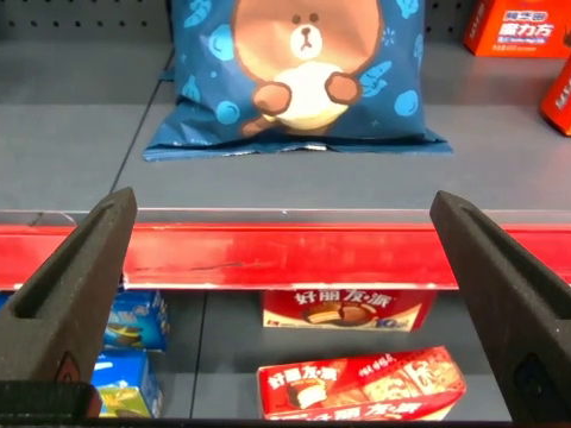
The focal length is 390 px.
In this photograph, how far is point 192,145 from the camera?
262 millimetres

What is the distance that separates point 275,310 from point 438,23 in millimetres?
439

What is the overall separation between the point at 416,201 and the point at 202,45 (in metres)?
0.159

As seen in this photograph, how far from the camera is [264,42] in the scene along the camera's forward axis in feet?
0.731

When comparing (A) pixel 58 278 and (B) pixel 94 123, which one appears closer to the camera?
(A) pixel 58 278

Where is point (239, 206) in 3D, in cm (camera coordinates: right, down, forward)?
(-2.8, -0.5, 23.0)

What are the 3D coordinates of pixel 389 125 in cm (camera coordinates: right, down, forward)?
(7.0, -6.0, 26.7)

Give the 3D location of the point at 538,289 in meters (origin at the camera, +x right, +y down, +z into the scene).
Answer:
(0.056, 0.017, 0.089)

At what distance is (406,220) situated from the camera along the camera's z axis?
229 millimetres

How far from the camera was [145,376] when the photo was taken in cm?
47.6

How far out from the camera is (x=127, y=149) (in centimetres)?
27.3

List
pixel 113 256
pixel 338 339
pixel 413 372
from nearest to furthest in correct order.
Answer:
pixel 113 256 → pixel 413 372 → pixel 338 339

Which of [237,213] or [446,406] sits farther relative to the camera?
[446,406]

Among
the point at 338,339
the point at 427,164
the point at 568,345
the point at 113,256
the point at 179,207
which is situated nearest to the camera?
the point at 568,345

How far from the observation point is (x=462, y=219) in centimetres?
11.2

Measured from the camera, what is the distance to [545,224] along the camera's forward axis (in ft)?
0.782

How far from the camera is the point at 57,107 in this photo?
316 millimetres

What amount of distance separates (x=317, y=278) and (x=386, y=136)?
11.4 cm

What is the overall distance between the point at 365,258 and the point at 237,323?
426 millimetres

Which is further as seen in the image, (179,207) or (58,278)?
(179,207)

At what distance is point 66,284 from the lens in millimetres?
82

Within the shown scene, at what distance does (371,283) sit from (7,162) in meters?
0.261

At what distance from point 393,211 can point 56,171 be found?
0.221 m
